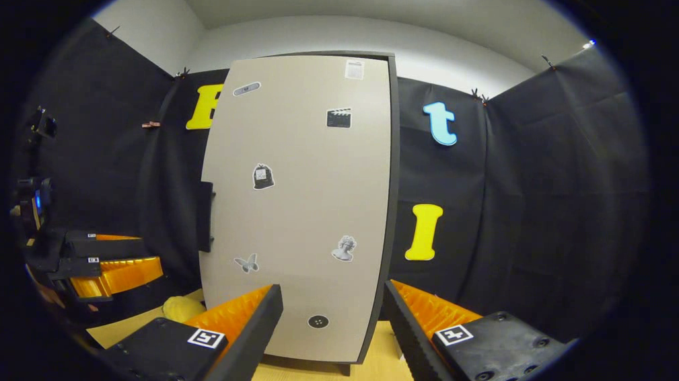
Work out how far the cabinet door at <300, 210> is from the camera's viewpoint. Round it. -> 14in
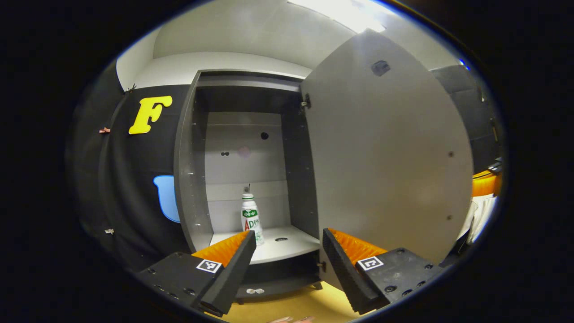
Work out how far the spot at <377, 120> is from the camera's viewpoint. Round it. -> 8in
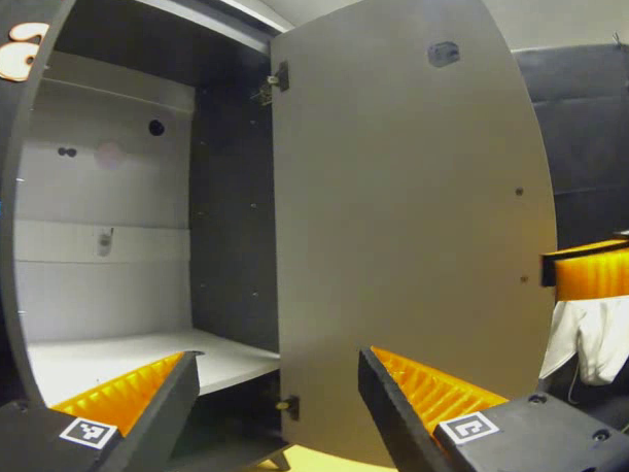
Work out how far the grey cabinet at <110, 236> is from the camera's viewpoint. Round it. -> 20in
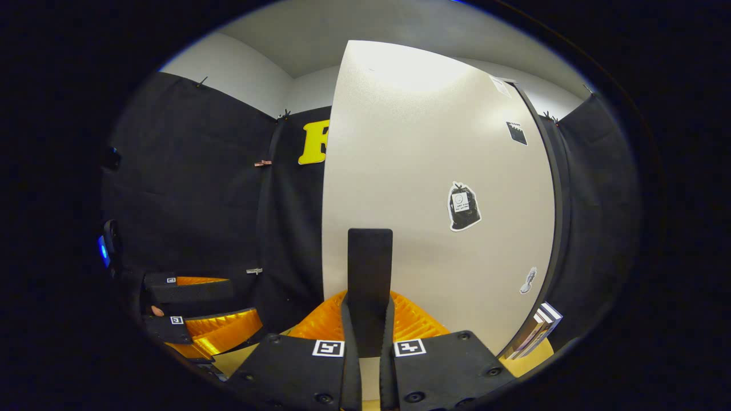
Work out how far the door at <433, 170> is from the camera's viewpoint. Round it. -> 7in
